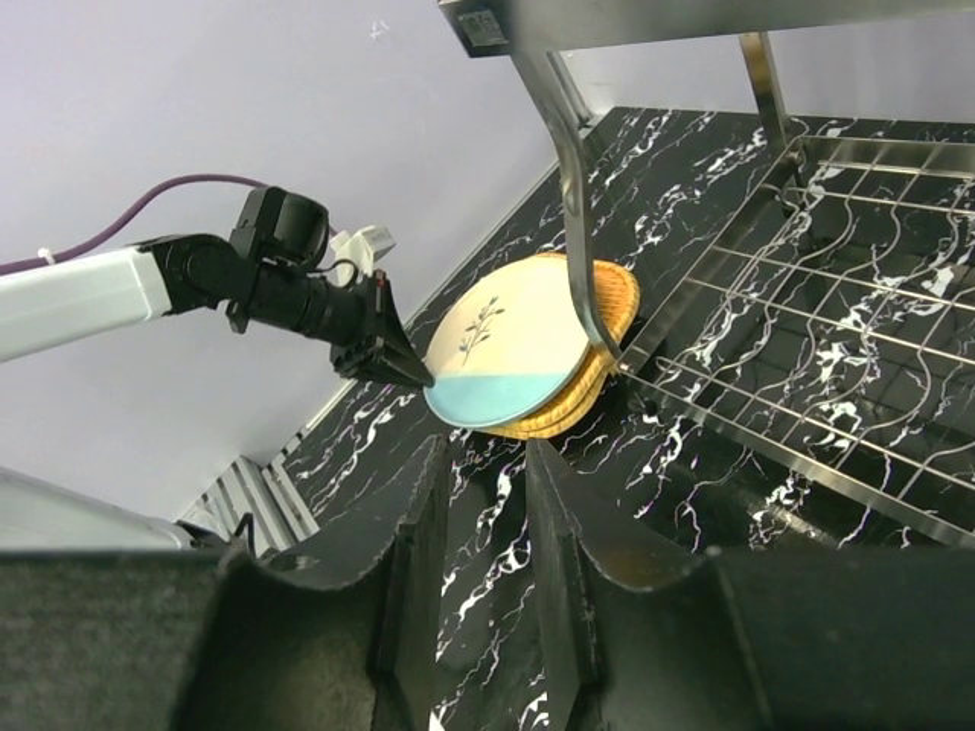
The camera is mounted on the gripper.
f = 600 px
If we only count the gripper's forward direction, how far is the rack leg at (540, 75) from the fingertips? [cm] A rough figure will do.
To be level with the rack leg at (540, 75), the gripper must still advance 28 centimeters.
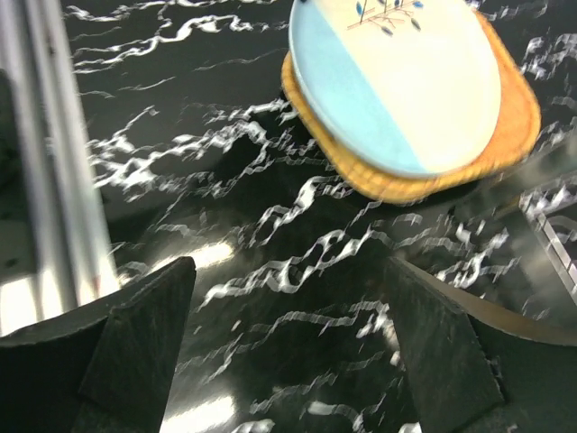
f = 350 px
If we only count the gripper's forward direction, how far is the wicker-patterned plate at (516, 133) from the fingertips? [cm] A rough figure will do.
To be level with the wicker-patterned plate at (516, 133), the gripper must still advance 19 centimeters.
